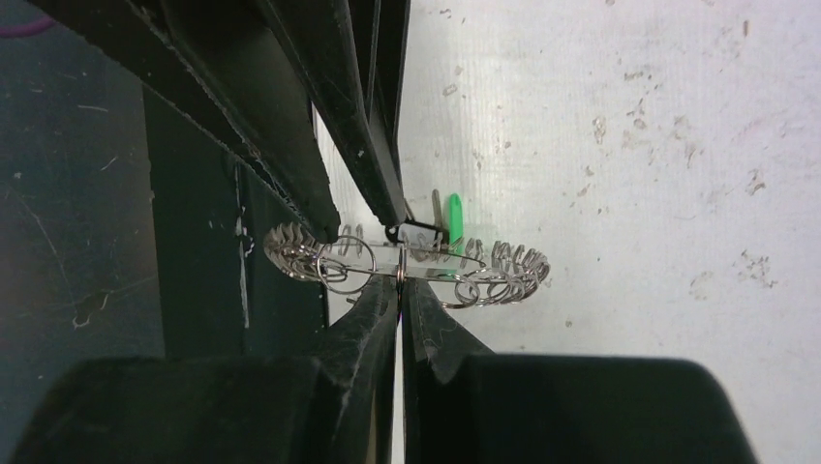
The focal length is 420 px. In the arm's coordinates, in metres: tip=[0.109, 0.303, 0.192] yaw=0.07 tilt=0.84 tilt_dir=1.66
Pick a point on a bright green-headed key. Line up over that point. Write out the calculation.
Bright green-headed key: pixel (453, 217)
Where the gripper would land: (408, 247)
Offset right in the picture ≈ 0.036 m
Offset up in the picture ≈ 0.024 m
Picture right, in the arm's axes = (cos(yaw), sin(yaw)) = (cos(0.07), sin(0.07)) = (0.998, 0.070)
Picture up, in the arm's axes = (-sin(yaw), cos(yaw)) = (-0.070, 0.998)
Move = offset right × picture right + offset up × picture up = 0.036 × (0.998, 0.070) + 0.024 × (-0.070, 0.998) = (0.034, 0.026) m
New position = tip + move = (0.109, 0.303) + (0.034, 0.026) = (0.143, 0.329) m
Length of the move = √(0.034² + 0.026²) = 0.043 m
Lined up before the move (within 0.02 m)? 0.043 ≥ 0.02, so no
